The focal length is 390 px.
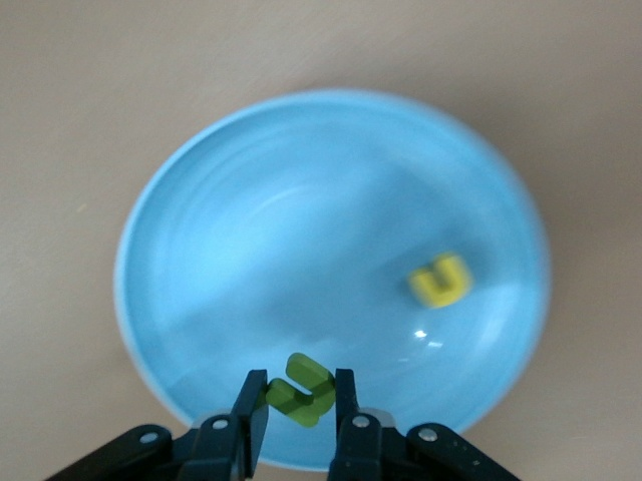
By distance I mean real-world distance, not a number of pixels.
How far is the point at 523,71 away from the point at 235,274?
165 millimetres

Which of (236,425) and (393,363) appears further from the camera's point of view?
(393,363)

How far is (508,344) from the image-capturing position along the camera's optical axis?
0.192m

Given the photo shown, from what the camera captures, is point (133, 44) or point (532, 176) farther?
point (532, 176)

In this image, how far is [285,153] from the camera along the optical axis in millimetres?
174

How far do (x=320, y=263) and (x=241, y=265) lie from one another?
0.040 m

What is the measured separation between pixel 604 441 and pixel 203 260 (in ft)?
0.875

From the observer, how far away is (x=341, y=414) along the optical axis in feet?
0.409

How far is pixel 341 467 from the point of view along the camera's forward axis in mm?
89

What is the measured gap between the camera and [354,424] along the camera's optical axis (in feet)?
0.379

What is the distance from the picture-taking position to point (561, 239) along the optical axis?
19.9 centimetres

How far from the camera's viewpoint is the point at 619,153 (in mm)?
185

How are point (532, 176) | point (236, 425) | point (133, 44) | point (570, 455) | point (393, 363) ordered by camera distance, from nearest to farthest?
point (236, 425)
point (133, 44)
point (532, 176)
point (393, 363)
point (570, 455)

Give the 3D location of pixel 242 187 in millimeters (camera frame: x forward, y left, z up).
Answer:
(181, 38, 27)

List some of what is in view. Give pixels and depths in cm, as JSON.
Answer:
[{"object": "olive-green arch", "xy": [320, 400], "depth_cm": 14.9}, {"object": "blue plate", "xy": [252, 230], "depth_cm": 19.1}, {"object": "yellow arch", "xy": [440, 280], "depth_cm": 19.4}]

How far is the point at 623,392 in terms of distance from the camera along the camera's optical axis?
23.0 cm

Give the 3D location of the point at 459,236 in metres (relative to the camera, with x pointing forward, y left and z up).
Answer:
(0.187, -0.065, 0.004)

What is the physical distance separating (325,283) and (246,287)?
0.041 meters
